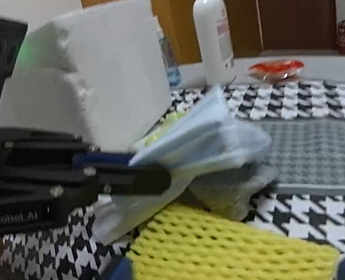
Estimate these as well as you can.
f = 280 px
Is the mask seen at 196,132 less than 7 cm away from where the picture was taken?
Nope.
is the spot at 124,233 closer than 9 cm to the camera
Nope.
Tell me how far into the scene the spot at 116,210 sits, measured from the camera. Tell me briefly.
The scene depth at the spot at 116,210 is 19.5 cm.
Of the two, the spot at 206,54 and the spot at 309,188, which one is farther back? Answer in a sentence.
Of the spot at 206,54 and the spot at 309,188, the more remote from the camera is the spot at 206,54.
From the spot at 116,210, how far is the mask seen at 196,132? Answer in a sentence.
The actual distance between the spot at 116,210 and the mask seen at 196,132 is close to 8.5 cm.
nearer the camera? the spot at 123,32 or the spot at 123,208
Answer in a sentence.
Out of the spot at 123,32 and the spot at 123,208, closest to the camera is the spot at 123,208.
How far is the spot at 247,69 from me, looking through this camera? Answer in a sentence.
The range from the camera to the spot at 247,69 is 47.3 cm.
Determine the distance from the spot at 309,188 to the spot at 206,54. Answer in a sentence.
The straight-line distance between the spot at 309,188 and the spot at 206,54 is 27.6 cm.
